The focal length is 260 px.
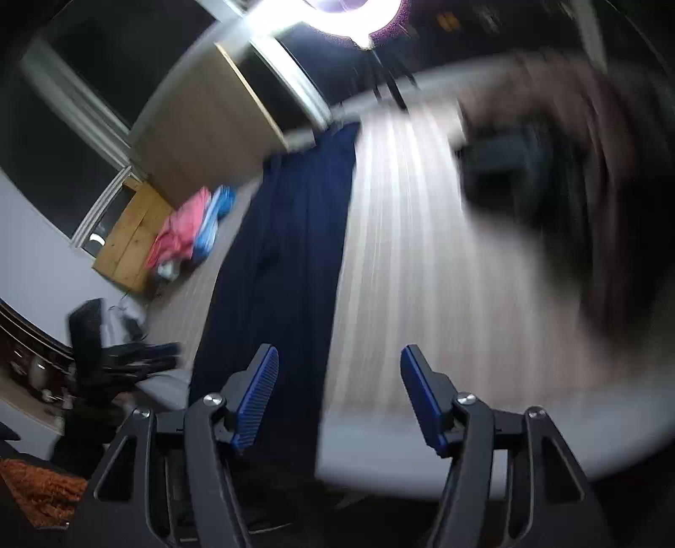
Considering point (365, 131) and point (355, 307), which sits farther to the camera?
point (365, 131)

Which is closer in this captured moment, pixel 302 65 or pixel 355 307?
pixel 355 307

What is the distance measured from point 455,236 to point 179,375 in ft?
1.676

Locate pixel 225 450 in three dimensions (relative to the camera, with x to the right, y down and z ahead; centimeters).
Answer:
(-3.5, 5.2, 6.2)

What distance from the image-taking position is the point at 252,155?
647 mm

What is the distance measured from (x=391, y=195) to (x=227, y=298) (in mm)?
310

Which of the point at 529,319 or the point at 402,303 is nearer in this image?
the point at 529,319

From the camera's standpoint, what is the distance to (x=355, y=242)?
33.5 cm

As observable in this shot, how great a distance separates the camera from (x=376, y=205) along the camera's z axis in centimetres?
35.1

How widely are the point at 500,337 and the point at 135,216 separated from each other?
1074mm

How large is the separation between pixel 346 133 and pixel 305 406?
0.525 m

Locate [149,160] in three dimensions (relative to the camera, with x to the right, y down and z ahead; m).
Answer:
(-0.709, -0.460, 0.697)

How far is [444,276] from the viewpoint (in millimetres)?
246

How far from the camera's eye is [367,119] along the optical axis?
1.690ft

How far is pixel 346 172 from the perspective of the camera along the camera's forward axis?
423mm

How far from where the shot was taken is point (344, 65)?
507 mm

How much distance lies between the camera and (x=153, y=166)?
0.716 m

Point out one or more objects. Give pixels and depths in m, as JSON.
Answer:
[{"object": "wooden panel", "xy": [203, 122], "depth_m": 0.574}, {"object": "garment", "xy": [286, 261], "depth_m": 0.373}]
